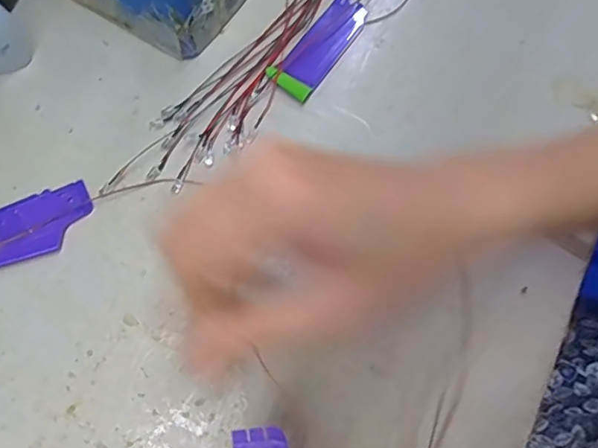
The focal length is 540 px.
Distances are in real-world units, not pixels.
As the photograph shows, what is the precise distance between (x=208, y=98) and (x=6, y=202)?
140 millimetres

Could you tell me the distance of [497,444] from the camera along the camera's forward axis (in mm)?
301

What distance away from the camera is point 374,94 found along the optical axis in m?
0.364

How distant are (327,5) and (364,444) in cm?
27.8

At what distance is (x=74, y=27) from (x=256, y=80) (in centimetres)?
12.7

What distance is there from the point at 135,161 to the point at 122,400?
0.143 metres

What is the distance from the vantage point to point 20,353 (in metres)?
0.290

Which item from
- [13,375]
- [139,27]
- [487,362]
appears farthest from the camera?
[139,27]

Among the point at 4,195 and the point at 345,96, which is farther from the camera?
the point at 345,96

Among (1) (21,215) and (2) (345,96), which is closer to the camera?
(1) (21,215)

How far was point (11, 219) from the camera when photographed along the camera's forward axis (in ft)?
1.019

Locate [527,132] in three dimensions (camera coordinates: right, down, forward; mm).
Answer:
(140, -55, 364)

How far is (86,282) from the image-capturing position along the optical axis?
1.001 feet

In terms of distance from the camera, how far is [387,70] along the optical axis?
0.371 metres

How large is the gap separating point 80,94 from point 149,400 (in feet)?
0.649

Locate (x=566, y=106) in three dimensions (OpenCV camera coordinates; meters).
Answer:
(0.164, -0.071, 0.370)

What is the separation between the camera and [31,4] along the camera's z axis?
14.14 inches

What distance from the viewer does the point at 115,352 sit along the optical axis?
295 millimetres

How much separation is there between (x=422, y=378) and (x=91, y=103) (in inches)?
10.35

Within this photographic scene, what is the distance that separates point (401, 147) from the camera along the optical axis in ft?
1.155

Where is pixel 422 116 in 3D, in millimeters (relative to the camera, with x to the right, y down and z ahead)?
(76, -66, 363)

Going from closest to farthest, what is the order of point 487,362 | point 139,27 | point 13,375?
point 13,375 < point 487,362 < point 139,27

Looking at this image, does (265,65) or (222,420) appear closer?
(222,420)
